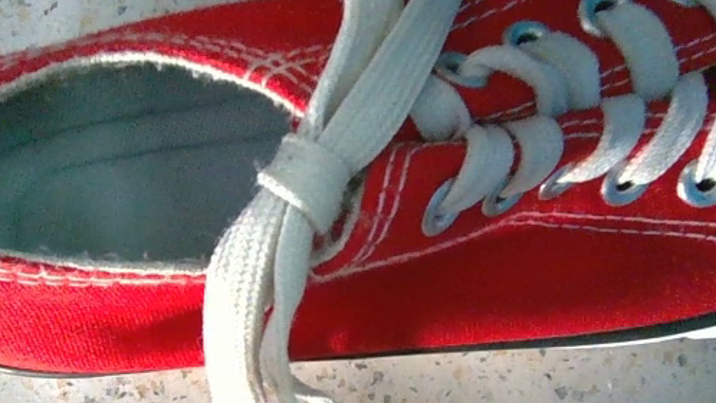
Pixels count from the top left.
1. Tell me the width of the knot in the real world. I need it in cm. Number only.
1.0
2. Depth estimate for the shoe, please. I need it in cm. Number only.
10.9
